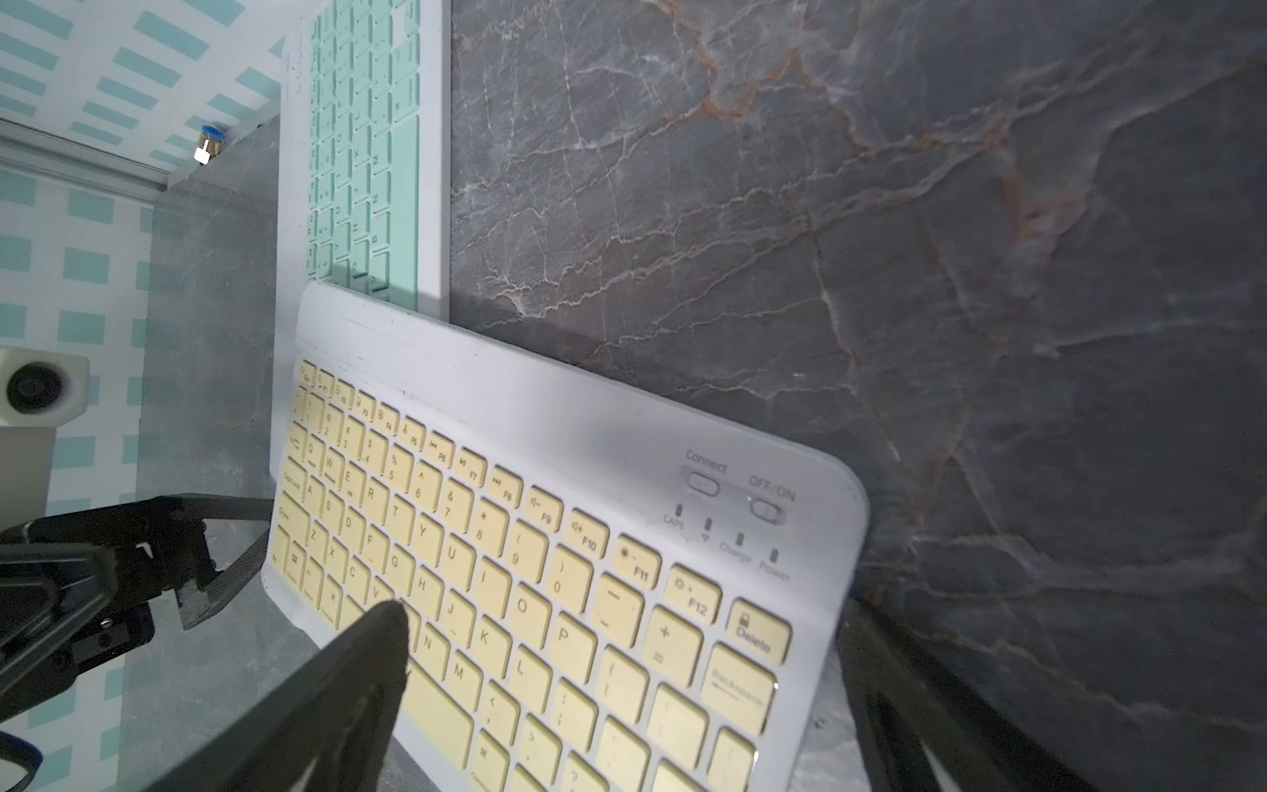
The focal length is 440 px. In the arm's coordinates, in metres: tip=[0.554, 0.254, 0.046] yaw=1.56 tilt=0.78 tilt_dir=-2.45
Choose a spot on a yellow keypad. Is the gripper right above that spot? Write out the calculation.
Yellow keypad: at (565, 678)
Where the gripper would land: (681, 599)
Offset right in the picture ≈ -0.042 m
Offset up in the picture ≈ -0.031 m
Picture right, in the arm's axes = (cos(yaw), sin(yaw)) = (cos(1.56), sin(1.56)) = (0.011, 1.000)
Picture up, in the arm's axes = (-sin(yaw), cos(yaw)) = (-1.000, 0.011)
Move = offset right × picture right + offset up × picture up = -0.042 × (0.011, 1.000) + (-0.031) × (-1.000, 0.011) = (0.031, -0.042) m
New position = tip + move = (0.554, 0.254) + (0.031, -0.042) = (0.585, 0.212) m
Length of the move = √(0.031² + (-0.042)²) = 0.052 m
Lined up (within 0.02 m)? 0.052 ≥ 0.02, so no
